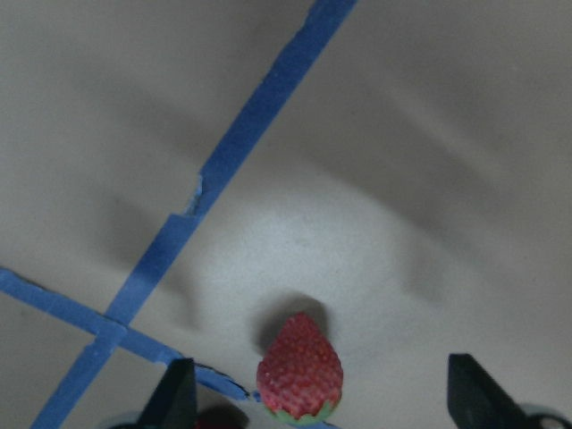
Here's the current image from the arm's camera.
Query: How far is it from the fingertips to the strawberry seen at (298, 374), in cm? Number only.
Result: 2.2
